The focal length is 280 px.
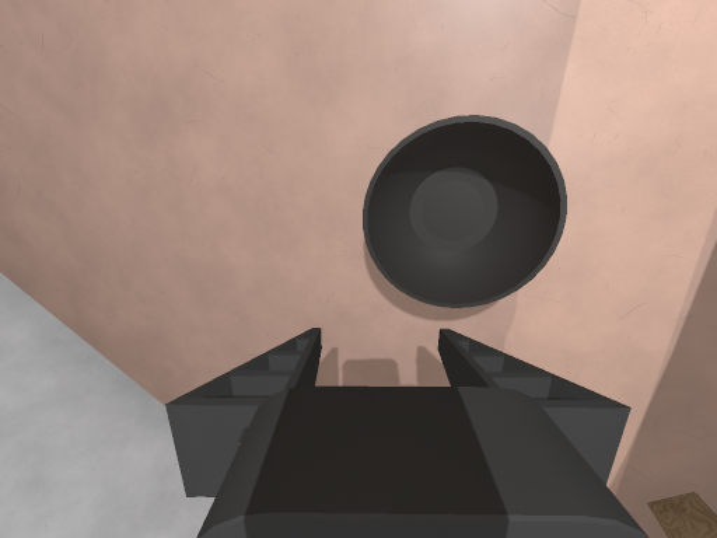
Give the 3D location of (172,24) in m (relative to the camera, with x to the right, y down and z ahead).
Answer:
(-0.130, -0.171, 0.198)

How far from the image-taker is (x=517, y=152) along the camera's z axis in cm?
15.3

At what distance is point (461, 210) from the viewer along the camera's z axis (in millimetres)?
192

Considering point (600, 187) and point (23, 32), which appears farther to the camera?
point (23, 32)

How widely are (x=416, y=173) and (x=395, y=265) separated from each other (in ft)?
0.203

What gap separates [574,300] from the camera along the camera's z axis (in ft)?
0.654

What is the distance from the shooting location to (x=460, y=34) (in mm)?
162

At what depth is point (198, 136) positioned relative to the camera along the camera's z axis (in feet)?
0.734

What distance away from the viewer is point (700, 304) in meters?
0.182

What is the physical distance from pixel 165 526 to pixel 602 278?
465 mm

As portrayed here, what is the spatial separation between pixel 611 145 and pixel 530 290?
9.9cm

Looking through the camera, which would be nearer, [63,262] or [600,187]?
[600,187]

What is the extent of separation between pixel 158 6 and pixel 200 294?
226 mm

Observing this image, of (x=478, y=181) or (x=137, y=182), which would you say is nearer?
(x=478, y=181)

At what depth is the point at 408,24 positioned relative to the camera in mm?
167

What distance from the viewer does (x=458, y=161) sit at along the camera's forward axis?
179mm

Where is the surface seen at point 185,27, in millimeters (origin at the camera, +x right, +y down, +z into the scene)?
(-120, -168, 197)

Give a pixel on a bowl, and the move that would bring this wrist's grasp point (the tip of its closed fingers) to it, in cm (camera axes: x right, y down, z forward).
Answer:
[464, 212], offset (6.0, -7.5, 4.4)
